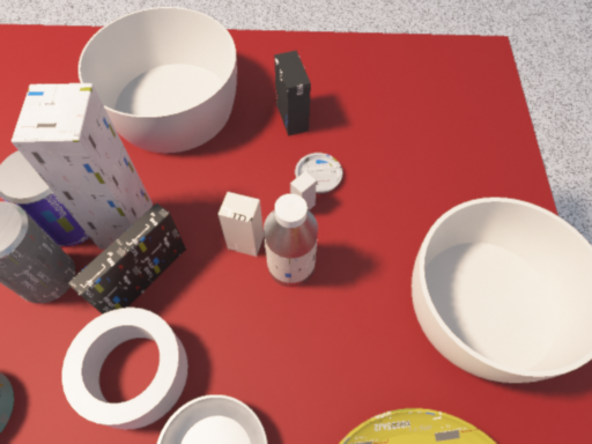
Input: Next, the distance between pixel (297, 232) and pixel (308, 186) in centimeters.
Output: 10.8
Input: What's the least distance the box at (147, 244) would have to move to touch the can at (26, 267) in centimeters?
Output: 4.8
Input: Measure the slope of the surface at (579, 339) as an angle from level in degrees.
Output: 83
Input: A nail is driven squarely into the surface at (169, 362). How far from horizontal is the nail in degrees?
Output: 90
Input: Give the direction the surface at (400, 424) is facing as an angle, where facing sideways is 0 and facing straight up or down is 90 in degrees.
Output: 60
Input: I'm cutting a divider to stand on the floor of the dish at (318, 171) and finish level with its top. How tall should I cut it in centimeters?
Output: 0.8
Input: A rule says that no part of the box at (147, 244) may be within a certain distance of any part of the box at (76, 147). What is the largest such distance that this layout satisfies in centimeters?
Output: 1.8
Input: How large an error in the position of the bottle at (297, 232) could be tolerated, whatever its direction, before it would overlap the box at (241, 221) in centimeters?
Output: 1.6
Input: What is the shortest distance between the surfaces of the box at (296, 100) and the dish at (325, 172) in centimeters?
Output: 4.5
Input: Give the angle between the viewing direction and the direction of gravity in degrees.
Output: 29
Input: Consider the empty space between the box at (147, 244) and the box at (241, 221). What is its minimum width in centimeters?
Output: 5.0
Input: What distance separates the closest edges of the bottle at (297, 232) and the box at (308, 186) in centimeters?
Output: 4.0
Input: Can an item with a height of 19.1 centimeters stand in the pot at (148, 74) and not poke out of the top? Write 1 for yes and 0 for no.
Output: 0
